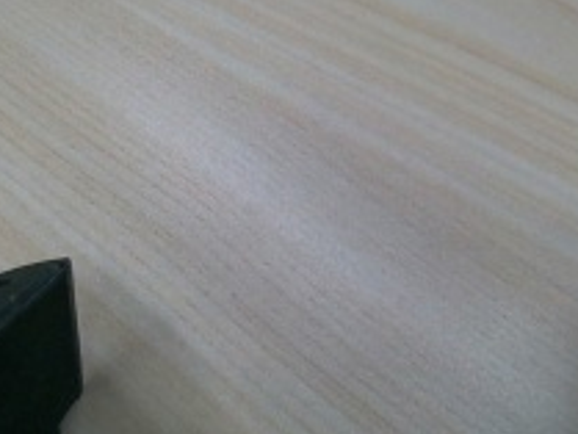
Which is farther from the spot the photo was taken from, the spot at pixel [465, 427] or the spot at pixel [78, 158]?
the spot at pixel [78, 158]
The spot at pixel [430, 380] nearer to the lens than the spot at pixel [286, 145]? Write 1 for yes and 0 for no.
1
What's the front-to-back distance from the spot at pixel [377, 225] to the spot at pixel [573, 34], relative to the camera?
around 0.8 inches
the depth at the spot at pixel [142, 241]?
around 4.4 inches
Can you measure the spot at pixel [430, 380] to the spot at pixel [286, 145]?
around 2.1 inches
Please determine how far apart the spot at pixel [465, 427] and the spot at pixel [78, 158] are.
around 3.5 inches
